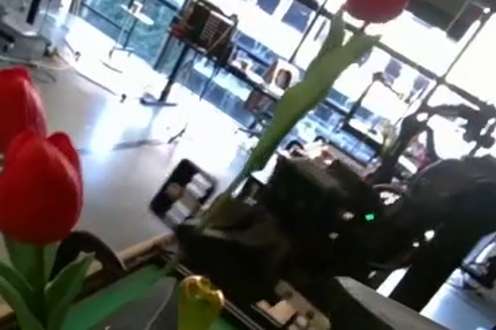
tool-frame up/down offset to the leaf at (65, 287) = down 2.0 in
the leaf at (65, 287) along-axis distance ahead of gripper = 4.0 in
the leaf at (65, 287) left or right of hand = left
